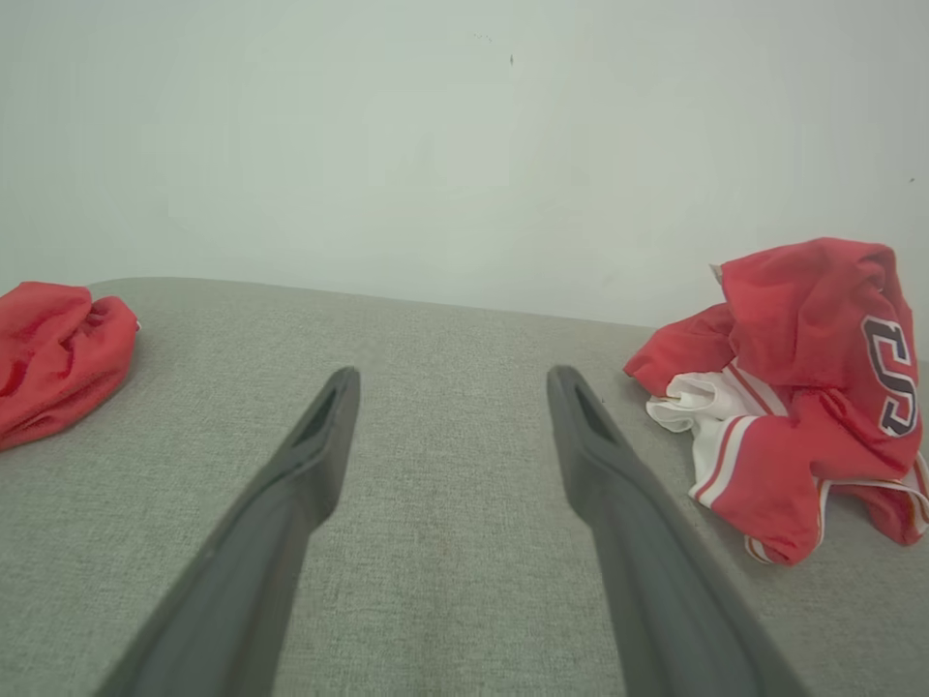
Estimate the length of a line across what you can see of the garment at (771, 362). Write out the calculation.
Physical size ≈ 17.7 cm
Opposite edges: (753, 254), (805, 557)
Size in the image = √((805 - 753)² + (557 - 254)²) = 307 px
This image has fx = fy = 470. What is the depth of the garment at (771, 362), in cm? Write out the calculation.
Distance from the camera = focal length × physical size / size in the image = 470 × 17.7 / 307 = 27.1 cm
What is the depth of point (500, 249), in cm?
64.1
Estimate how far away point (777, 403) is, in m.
0.28
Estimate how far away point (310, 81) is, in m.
0.54
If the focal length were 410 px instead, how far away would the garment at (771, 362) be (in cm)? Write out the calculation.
Distance from the camera = focal length × physical size / size in the image = 410 × 17.7 / 307 = 23.6 cm
